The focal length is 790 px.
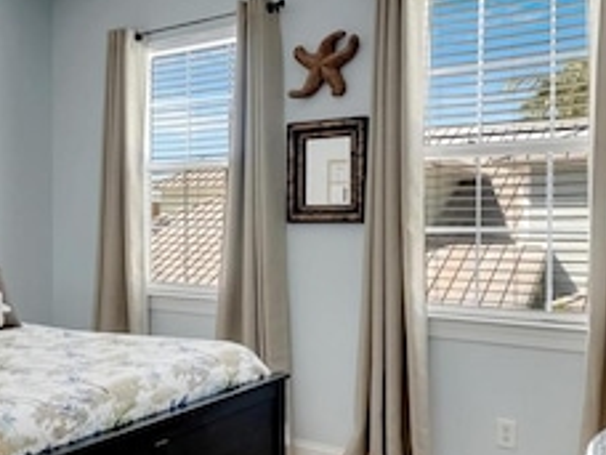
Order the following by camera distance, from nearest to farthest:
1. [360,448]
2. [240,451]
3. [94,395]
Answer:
[94,395] < [240,451] < [360,448]

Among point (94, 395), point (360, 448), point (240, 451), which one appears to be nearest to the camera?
point (94, 395)

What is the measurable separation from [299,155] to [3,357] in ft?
6.19

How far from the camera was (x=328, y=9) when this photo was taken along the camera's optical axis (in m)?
4.02

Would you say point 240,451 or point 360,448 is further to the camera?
point 360,448

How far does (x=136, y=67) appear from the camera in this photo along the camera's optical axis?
450cm

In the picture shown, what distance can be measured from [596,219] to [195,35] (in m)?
2.22

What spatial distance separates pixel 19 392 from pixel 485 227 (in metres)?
2.28

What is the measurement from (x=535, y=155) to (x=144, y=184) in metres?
2.07

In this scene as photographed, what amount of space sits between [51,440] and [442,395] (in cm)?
215

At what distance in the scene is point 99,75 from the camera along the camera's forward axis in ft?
15.4

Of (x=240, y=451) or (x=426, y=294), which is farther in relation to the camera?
(x=426, y=294)

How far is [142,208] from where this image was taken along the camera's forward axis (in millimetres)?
4515

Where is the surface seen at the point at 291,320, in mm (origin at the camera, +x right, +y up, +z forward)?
(-88, -471, 4122)

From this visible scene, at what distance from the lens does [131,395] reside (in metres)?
2.41

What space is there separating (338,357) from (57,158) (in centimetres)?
221

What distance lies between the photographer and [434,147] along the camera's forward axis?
3.84 meters

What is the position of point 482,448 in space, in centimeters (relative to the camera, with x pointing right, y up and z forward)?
(73, -95, 373)

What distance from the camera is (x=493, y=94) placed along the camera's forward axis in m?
3.74

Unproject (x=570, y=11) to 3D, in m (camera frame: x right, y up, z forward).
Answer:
(1.05, 0.89, 3.59)

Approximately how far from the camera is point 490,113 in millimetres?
3749

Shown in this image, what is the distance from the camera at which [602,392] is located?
11.1 feet

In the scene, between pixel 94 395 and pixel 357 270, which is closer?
pixel 94 395
